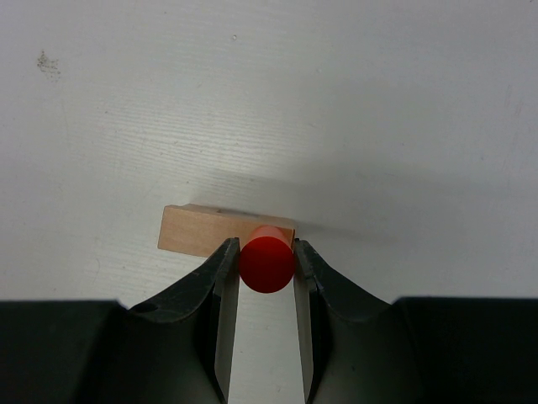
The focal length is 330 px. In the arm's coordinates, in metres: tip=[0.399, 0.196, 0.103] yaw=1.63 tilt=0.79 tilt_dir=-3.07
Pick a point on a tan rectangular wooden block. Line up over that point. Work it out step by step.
Tan rectangular wooden block: pixel (193, 229)
Going straight down, the gripper lands at: (266, 247)
Gap right in the picture ≈ -0.042 m
Gap up in the picture ≈ 0.003 m
Picture right, in the arm's axes = (cos(yaw), sin(yaw)) = (cos(1.63), sin(1.63)) = (-0.059, 0.998)
Picture up, in the arm's axes = (-sin(yaw), cos(yaw)) = (-0.998, -0.059)
Move = gap right * picture right + gap up * picture up = -0.042 * (-0.059, 0.998) + 0.003 * (-0.998, -0.059) = (-0.001, -0.042) m
New position = tip + move = (0.399, 0.196) + (-0.001, -0.042) = (0.398, 0.154) m
Length of the move = sqrt((-0.001)^2 + (-0.042)^2) = 0.042 m
Lined up already (within 0.02 m)? 0.042 >= 0.02, so no
